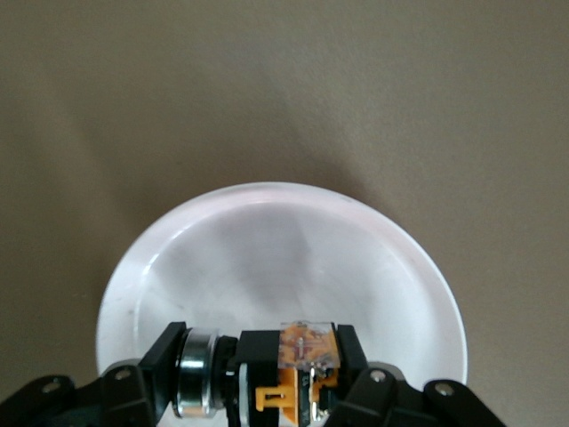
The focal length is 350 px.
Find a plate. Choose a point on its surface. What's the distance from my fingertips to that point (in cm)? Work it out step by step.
Where the fingertips would meet: pixel (264, 340), depth ~ 16.4 cm
Plate: pixel (258, 255), depth ~ 18.0 cm
Forward = object depth - fingertip depth = 18.0 - 16.4 = 1.6 cm
Right of the fingertips ~ -0.4 cm
Down from the fingertips ~ -3.8 cm
Total distance = sqrt(forward**2 + right**2 + down**2) = sqrt(1.6**2 + (-0.4)**2 + (-3.8)**2) = 4.1 cm
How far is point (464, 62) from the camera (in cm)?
16.2
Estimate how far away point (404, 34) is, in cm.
16.2
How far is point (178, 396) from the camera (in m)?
0.13
